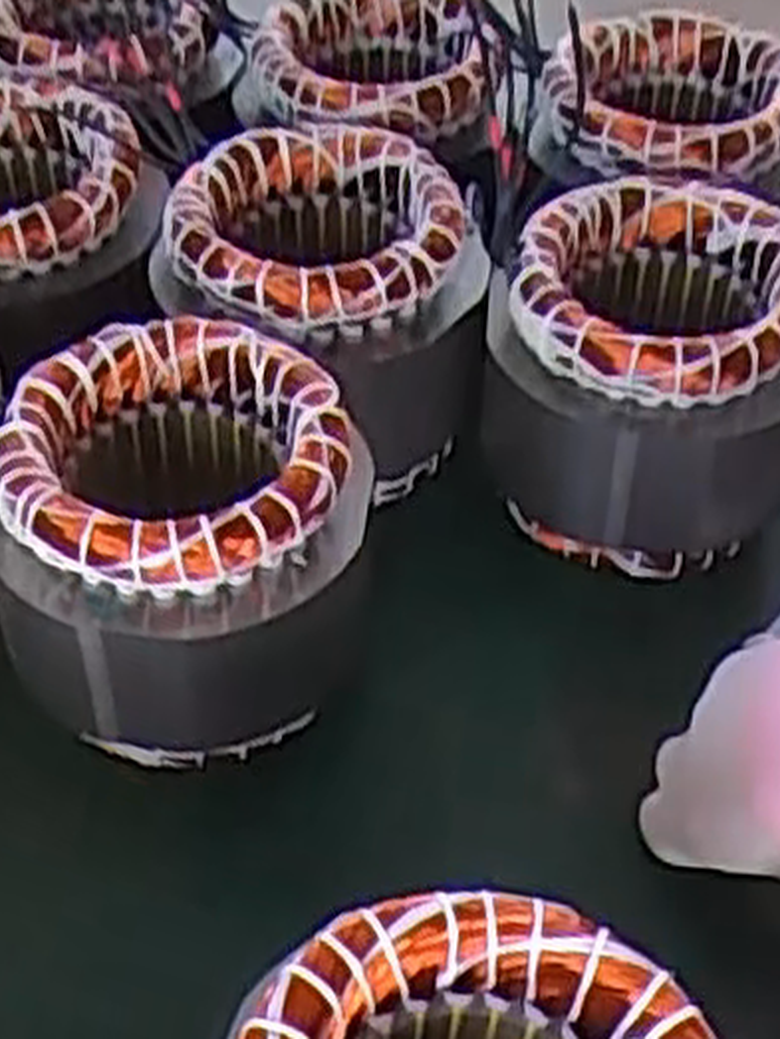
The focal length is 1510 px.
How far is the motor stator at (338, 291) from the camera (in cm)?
69.0
